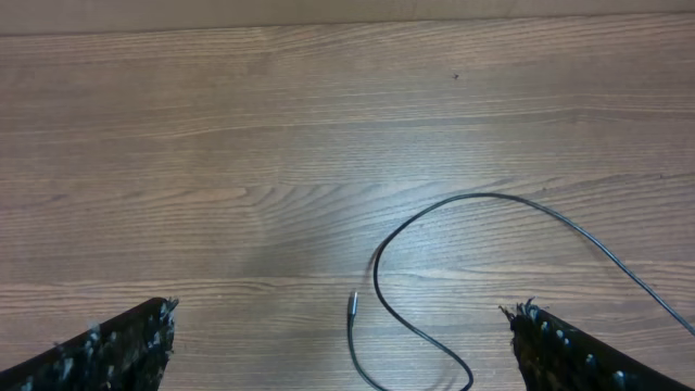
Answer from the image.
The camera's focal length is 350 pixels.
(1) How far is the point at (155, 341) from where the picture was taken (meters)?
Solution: 0.086 m
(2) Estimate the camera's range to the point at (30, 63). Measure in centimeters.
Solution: 53.3 cm
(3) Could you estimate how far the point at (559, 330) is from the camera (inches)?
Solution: 3.0 in
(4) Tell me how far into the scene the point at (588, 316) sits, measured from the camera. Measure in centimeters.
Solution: 45.8 cm
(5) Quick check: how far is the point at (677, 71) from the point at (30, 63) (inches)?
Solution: 38.6 in
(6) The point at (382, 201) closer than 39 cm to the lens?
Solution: No
